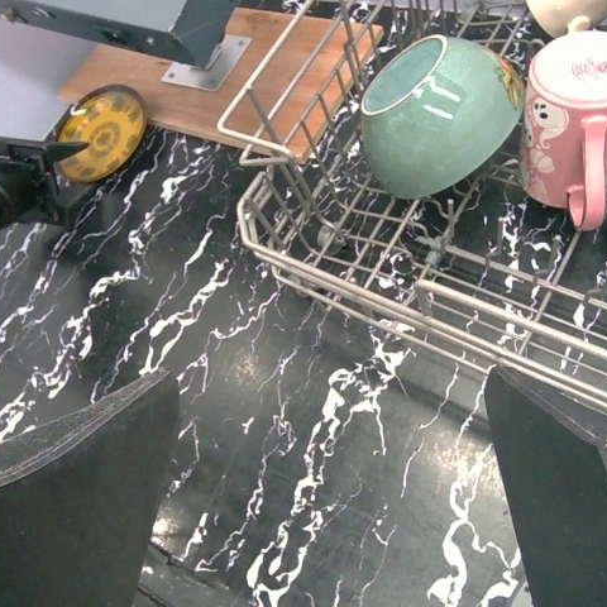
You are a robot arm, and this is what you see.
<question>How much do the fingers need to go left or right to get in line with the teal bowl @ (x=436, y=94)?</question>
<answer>right 3.3in</answer>
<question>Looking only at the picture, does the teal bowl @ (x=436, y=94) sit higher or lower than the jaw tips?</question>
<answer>higher</answer>
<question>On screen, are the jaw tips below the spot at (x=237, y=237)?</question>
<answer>yes</answer>
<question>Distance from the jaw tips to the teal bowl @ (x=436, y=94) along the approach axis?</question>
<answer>13.0in</answer>
